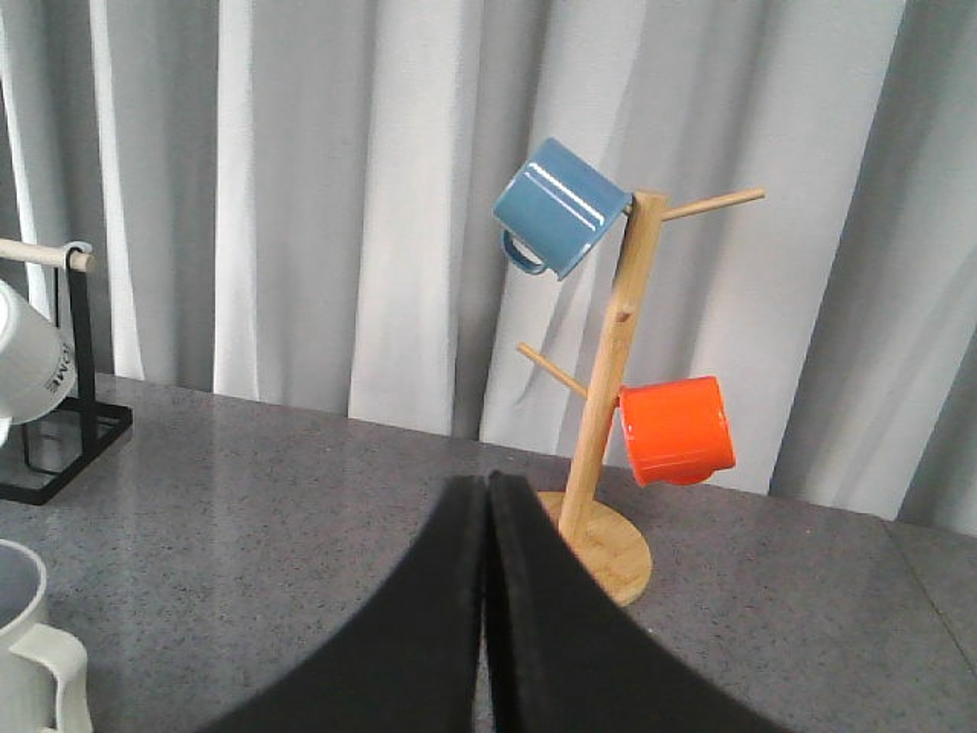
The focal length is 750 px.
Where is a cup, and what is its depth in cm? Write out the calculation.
Location: (557, 206)
Edge pixels: (511, 180), (592, 245)
Span in pixels = √((592 - 511)² + (245 - 180)²) = 104 px
Real span ≈ 6.6 cm
Distance from the camera = focal length × real span / span in pixels = 750 × 6.6 / 104 = 47.6 cm
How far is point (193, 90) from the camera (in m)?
0.661
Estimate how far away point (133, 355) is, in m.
0.746
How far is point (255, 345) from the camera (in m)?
0.720
